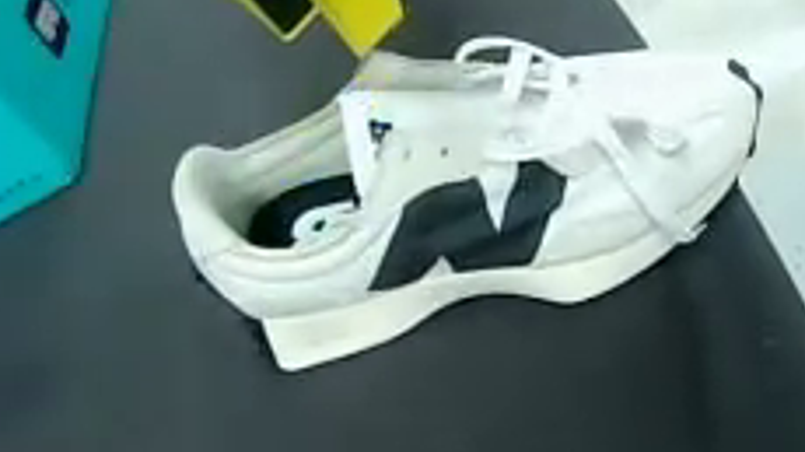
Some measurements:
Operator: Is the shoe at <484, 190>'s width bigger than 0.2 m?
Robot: no
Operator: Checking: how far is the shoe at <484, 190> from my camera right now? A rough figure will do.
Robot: Looks like 32 cm.
